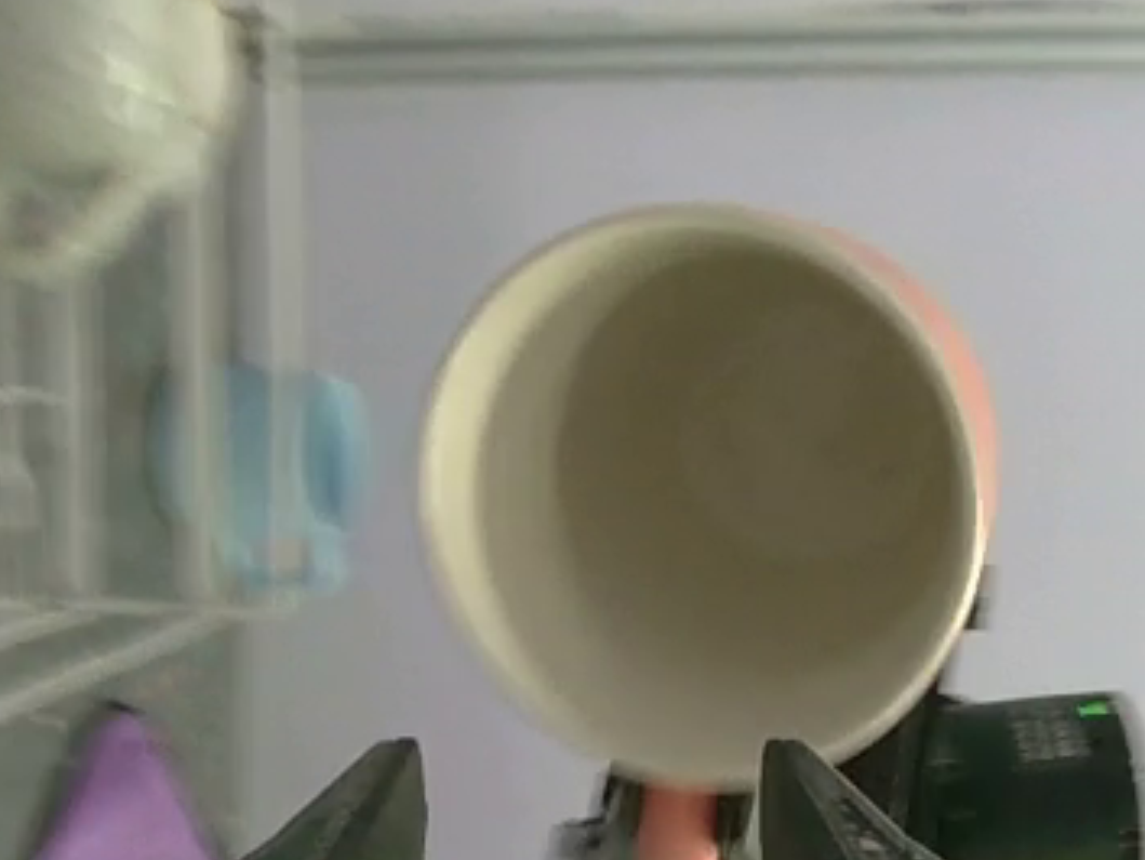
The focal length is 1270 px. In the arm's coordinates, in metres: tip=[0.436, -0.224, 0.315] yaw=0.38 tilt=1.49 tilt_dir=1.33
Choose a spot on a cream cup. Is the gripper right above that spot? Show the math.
Cream cup: at (69, 56)
Where the gripper would land: left of the picture
Gap right in the picture ≈ 0.202 m
Gap up in the picture ≈ 0.202 m
Picture right, in the arm's axes = (cos(yaw), sin(yaw)) = (cos(0.38), sin(0.38)) = (0.929, 0.371)
Picture up, in the arm's axes = (-sin(yaw), cos(yaw)) = (-0.371, 0.929)
Move = gap right × picture right + gap up × picture up = 0.202 × (0.929, 0.371) + 0.202 × (-0.371, 0.929) = (0.113, 0.263) m
Goal = tip + move = (0.436, -0.224) + (0.113, 0.263) = (0.549, 0.039) m
Length of the move = √(0.113² + 0.263²) = 0.286 m
Lined up (within 0.02 m)? 0.286 ≥ 0.02, so no
